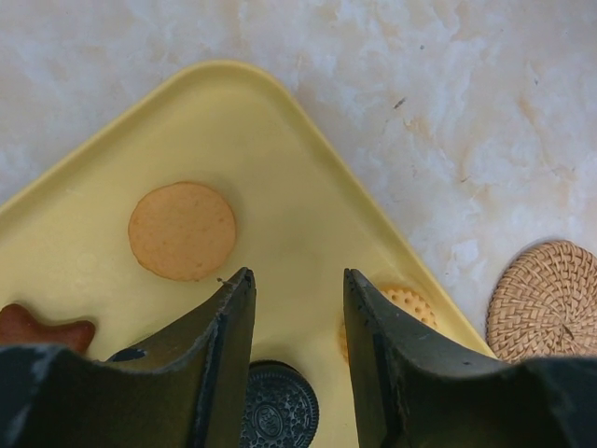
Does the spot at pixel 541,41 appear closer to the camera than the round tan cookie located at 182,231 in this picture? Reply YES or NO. NO
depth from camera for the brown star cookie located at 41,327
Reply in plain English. Roughly 15.9 centimetres.
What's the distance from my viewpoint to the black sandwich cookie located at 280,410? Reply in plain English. 17.8 centimetres, roughly.
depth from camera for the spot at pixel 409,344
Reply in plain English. That's 7.8 centimetres.
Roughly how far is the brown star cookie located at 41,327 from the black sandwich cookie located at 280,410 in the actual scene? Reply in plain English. Around 10.5 centimetres.
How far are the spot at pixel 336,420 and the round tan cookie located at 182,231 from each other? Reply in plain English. I'd say 11.8 centimetres.
